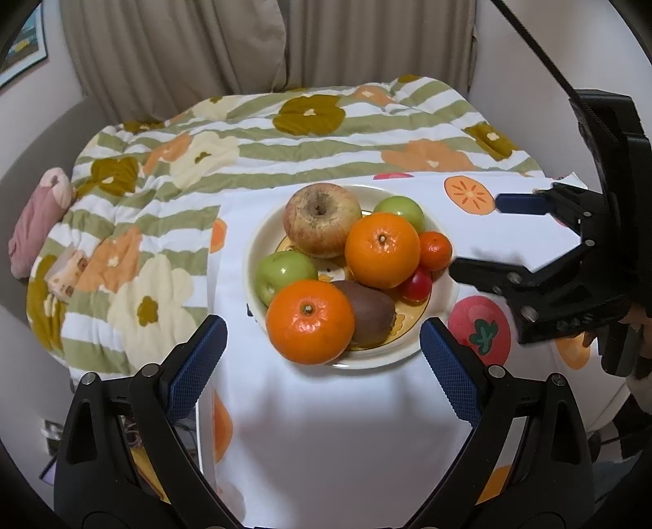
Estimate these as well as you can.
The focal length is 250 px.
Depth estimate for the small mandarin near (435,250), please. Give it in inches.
7.9 in
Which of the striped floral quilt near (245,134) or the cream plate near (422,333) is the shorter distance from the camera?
The cream plate
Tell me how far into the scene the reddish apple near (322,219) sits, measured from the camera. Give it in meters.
0.207 m
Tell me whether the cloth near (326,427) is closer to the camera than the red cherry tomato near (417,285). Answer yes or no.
Yes
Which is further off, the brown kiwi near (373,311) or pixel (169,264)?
Pixel (169,264)
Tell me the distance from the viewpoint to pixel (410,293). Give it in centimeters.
20.3 cm
